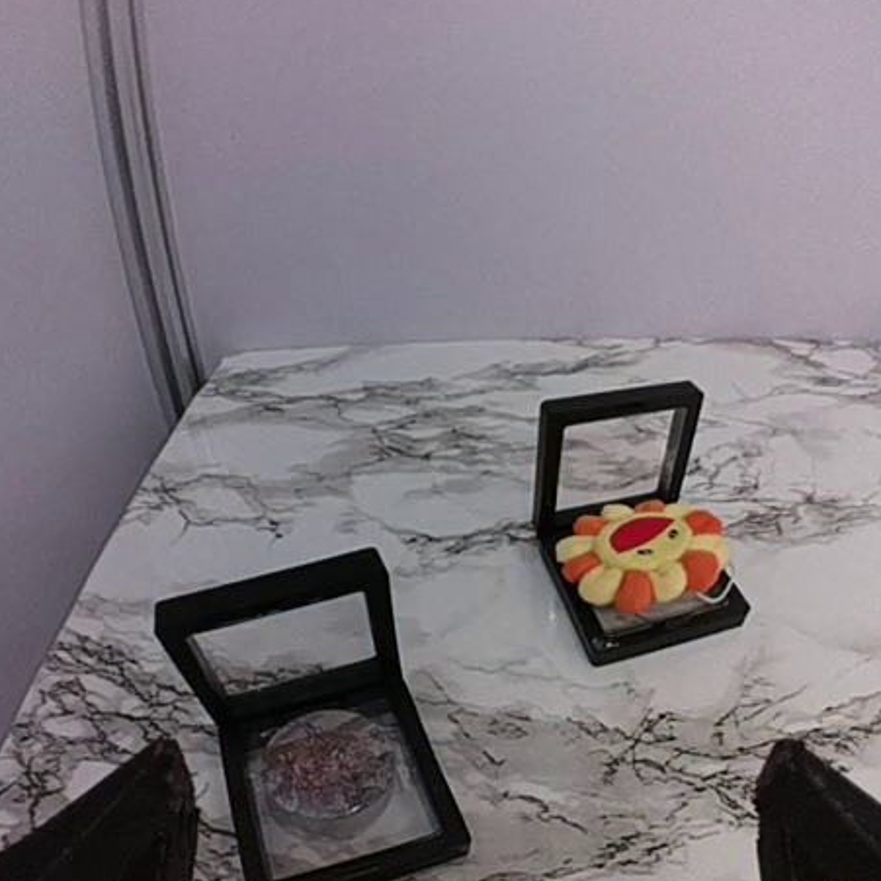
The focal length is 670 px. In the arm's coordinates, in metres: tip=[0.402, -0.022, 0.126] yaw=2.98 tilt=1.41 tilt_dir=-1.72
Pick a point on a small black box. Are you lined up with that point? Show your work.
Small black box: at (606, 643)
Going straight down, the gripper lands: below the image
Gap right in the image ≈ 0.046 m
Gap up in the image ≈ 0.111 m
Image right, in the arm's axes = (cos(yaw), sin(yaw)) = (cos(2.98), sin(2.98)) = (-0.987, 0.161)
Image up, in the arm's axes = (-sin(yaw), cos(yaw)) = (-0.161, -0.987)
Move = gap right × image right + gap up × image up = 0.046 × (-0.987, 0.161) + 0.111 × (-0.161, -0.987) = (-0.063, -0.102) m
Goal = tip + move = (0.402, -0.022) + (-0.063, -0.102) = (0.339, -0.124) m
Distance to move = √((-0.063)² + (-0.102)²) = 0.120 m
Lined up (within 0.02 m)? 0.120 ≥ 0.02, so no
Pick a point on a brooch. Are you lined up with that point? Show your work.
Brooch: at (645, 555)
Going straight down, the gripper lands: below the image
Gap right in the image ≈ 0.062 m
Gap up in the image ≈ 0.136 m
Image right, in the arm's axes = (cos(yaw), sin(yaw)) = (cos(2.98), sin(2.98)) = (-0.987, 0.161)
Image up, in the arm's axes = (-sin(yaw), cos(yaw)) = (-0.161, -0.987)
Move = gap right × image right + gap up × image up = 0.062 × (-0.987, 0.161) + 0.136 × (-0.161, -0.987) = (-0.083, -0.124) m
Goal = tip + move = (0.402, -0.022) + (-0.083, -0.124) = (0.319, -0.146) m
Distance to move = √((-0.083)² + (-0.124)²) = 0.149 m
Lined up (within 0.02 m)? 0.149 ≥ 0.02, so no
